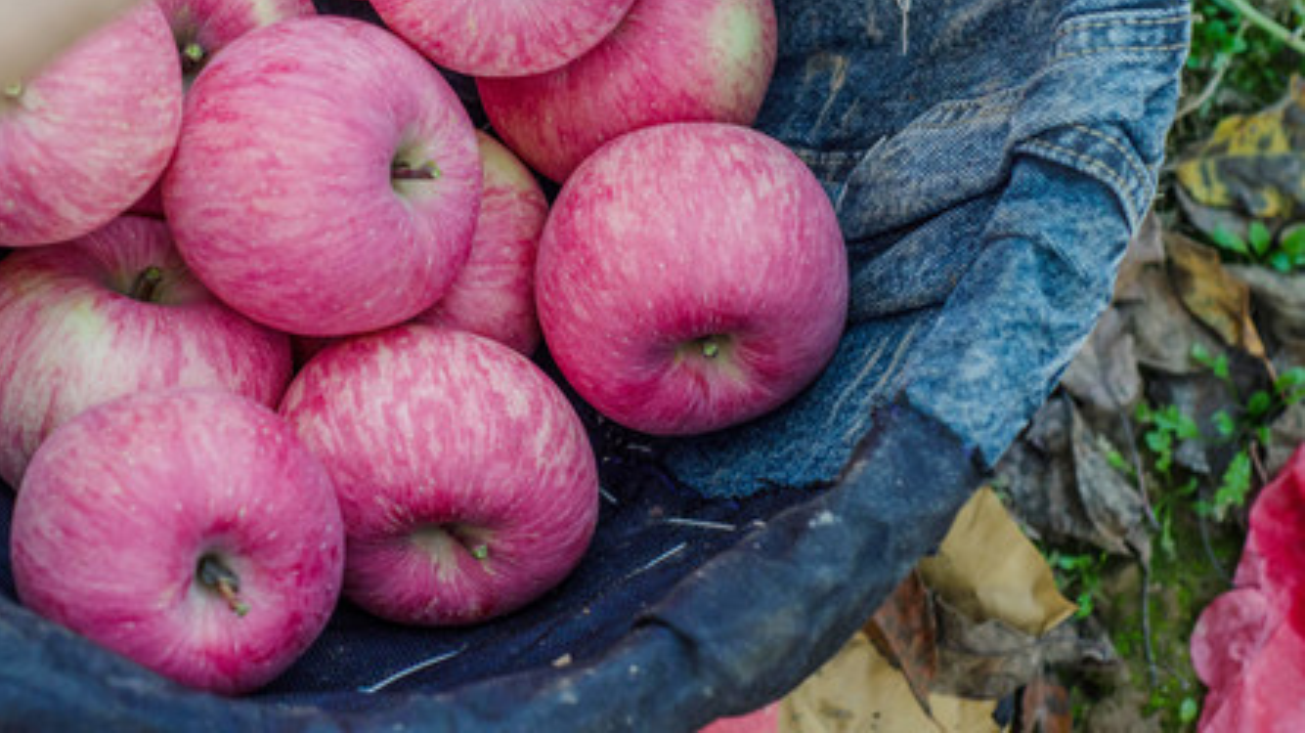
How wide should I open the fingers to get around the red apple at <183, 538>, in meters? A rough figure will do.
0.08 m

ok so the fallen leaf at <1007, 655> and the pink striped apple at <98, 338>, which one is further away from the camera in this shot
the fallen leaf

